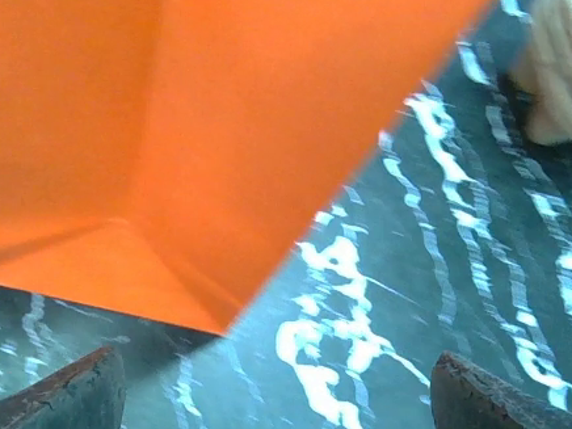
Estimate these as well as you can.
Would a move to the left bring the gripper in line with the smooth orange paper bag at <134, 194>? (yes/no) Yes.
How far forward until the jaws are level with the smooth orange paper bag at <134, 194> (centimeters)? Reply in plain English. Projected onto the approach axis, the distance from the fingertips to the smooth orange paper bag at <134, 194> comes to 10.2 centimeters.
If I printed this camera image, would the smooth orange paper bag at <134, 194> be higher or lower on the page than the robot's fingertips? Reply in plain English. The smooth orange paper bag at <134, 194> is higher in the camera image.
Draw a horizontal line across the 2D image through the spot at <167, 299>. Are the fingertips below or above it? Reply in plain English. The fingertips appear below the spot at <167, 299> in the 2D image.
